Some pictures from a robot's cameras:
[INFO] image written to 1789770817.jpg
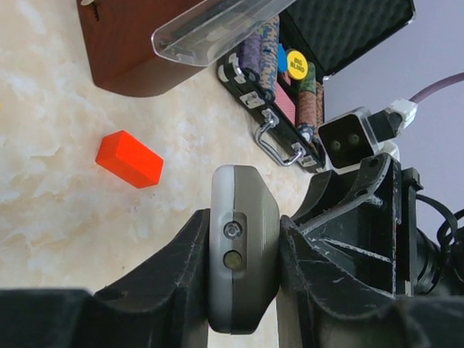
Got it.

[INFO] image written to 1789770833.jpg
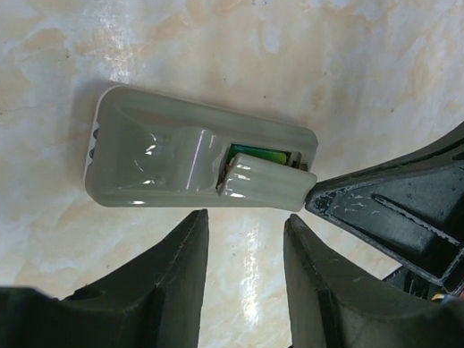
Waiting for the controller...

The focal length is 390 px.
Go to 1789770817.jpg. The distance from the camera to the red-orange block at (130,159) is 31cm.
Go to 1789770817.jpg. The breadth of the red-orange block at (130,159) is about 3cm.
